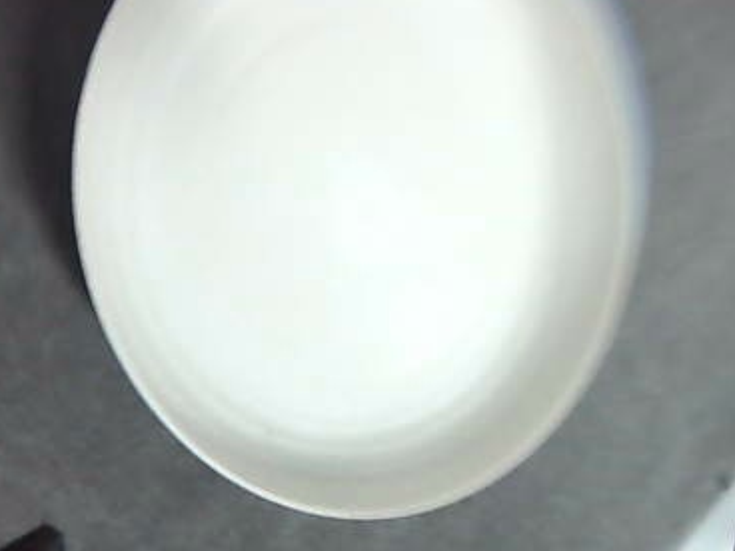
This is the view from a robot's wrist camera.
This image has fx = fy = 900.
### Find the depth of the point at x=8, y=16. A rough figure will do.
267mm.

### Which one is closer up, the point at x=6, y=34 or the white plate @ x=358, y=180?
The point at x=6, y=34.

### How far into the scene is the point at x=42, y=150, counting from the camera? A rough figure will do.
274mm.

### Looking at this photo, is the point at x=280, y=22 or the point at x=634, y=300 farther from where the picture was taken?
The point at x=634, y=300.

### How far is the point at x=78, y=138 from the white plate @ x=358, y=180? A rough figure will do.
97mm.

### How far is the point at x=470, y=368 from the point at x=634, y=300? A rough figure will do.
90mm.

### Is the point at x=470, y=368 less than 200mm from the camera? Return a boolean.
False

